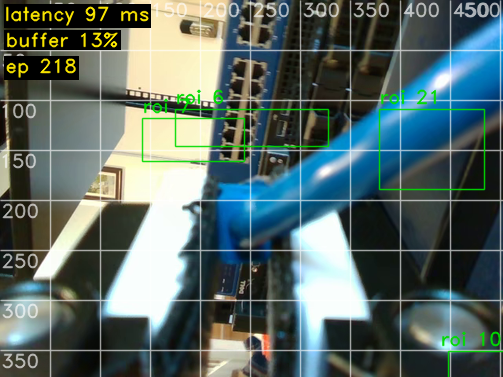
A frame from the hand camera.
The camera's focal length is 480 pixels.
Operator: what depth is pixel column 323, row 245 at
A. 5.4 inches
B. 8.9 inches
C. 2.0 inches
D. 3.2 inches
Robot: D
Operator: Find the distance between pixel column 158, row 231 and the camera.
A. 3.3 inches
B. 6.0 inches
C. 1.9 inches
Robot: A
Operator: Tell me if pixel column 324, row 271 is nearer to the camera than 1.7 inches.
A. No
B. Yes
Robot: A
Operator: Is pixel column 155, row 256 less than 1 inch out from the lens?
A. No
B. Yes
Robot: A
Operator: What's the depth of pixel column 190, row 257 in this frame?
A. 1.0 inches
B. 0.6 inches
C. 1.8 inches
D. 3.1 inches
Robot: D
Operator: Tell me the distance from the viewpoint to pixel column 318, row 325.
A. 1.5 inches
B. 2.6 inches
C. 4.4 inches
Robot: B
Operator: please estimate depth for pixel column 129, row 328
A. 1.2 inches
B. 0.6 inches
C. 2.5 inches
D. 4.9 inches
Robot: C
